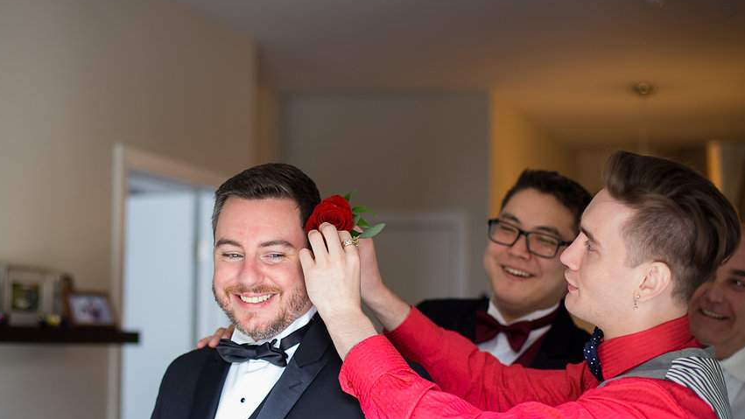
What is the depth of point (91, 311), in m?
4.168
